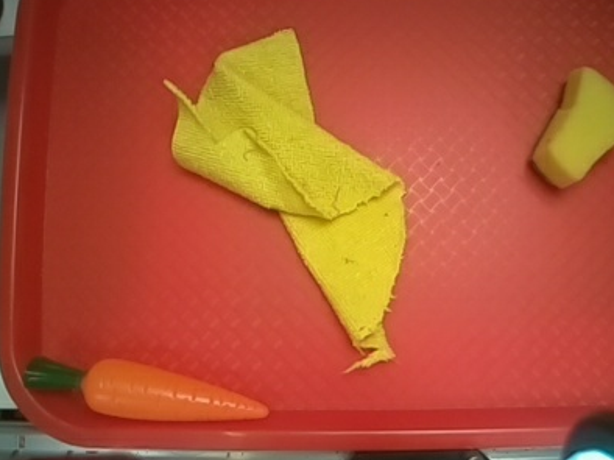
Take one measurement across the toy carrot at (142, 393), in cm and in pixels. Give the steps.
Physical size ≈ 13.1 cm
Edge pixels: (26, 370), (263, 417)
Apparent size = sqrt((263 - 26)^2 + (417 - 370)^2) = 242 px
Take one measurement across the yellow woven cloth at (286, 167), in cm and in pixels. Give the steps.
Physical size ≈ 16.4 cm
Edge pixels: (214, 68), (388, 307)
Apparent size = sqrt((388 - 214)^2 + (307 - 68)^2) = 296 px
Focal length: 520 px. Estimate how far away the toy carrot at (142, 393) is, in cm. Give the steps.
Distance from the camera = focal length * physical size / apparent size = 520 * 13.1 / 242 = 28.1 cm
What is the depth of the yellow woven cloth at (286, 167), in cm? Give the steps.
Distance from the camera = focal length * physical size / apparent size = 520 * 16.4 / 296 = 28.8 cm
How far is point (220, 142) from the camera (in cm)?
28.4
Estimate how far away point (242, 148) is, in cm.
28.4
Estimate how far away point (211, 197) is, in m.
0.293
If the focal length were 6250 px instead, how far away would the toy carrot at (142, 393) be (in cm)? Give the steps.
Distance from the camera = focal length * physical size / apparent size = 6250 * 13.1 / 242 = 338.3 cm
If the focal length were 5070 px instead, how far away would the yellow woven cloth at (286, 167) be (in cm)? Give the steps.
Distance from the camera = focal length * physical size / apparent size = 5070 * 16.4 / 296 = 280.9 cm
